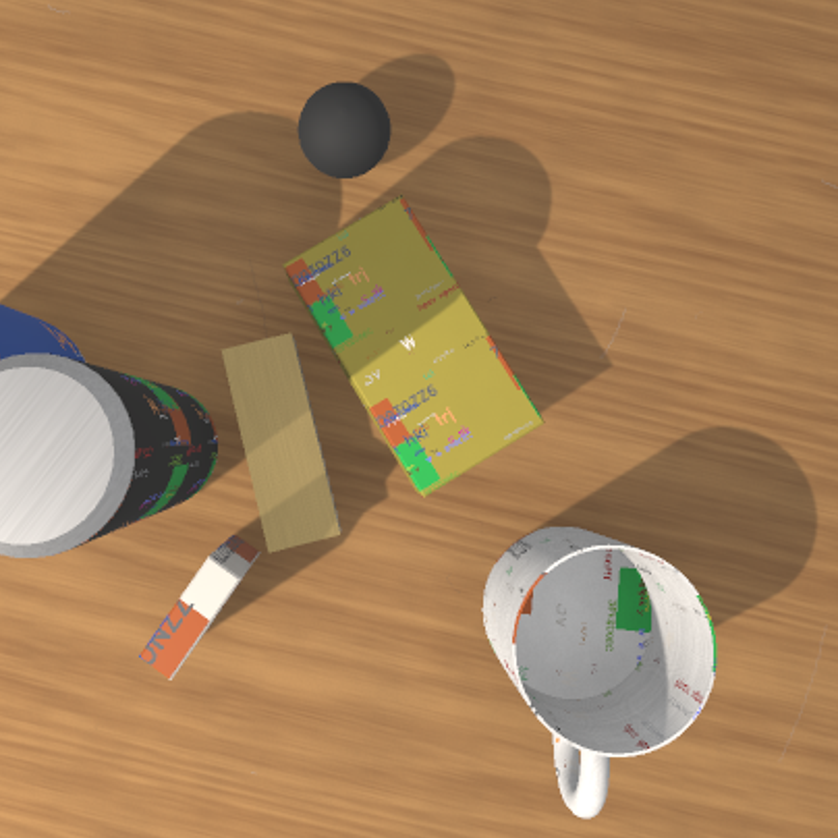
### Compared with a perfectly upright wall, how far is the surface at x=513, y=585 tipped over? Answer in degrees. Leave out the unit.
1

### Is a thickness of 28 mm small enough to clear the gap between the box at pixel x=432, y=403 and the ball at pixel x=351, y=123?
No.

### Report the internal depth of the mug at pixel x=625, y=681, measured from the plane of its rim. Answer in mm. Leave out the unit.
50

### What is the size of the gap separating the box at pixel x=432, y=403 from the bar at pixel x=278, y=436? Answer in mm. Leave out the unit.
11

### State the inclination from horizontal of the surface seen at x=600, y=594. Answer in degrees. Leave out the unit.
0

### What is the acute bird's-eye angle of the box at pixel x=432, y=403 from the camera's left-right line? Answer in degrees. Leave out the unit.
59

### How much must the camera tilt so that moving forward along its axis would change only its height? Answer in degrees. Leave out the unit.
6

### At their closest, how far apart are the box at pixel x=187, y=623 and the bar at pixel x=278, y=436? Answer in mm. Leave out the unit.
6

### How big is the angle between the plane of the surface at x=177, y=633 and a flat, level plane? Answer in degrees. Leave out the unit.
0

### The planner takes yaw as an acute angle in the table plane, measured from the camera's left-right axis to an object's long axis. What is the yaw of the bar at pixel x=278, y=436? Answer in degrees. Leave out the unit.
76

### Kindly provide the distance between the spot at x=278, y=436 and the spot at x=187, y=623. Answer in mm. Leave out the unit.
80

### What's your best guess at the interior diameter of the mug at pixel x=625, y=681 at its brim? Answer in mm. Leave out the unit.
69

